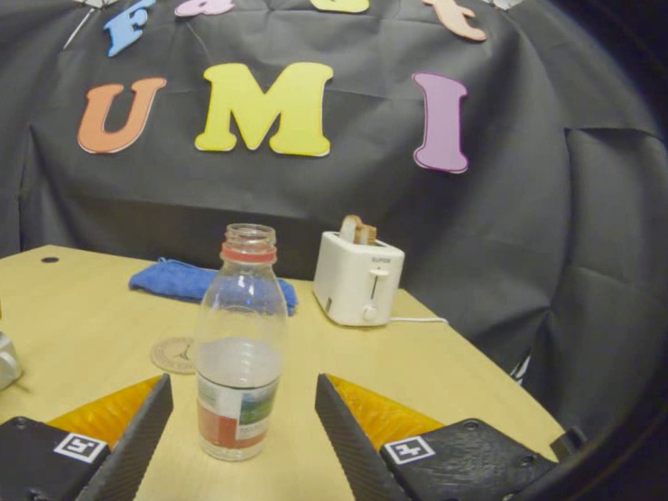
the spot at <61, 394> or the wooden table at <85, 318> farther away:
The wooden table at <85, 318>
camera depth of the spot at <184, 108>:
64.2 cm
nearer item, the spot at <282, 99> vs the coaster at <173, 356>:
The coaster at <173, 356>
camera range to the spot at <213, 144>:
66.2 cm
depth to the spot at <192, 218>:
67.6 cm
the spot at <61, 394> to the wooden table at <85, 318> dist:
20.8 cm
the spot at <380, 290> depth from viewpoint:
52.0 cm
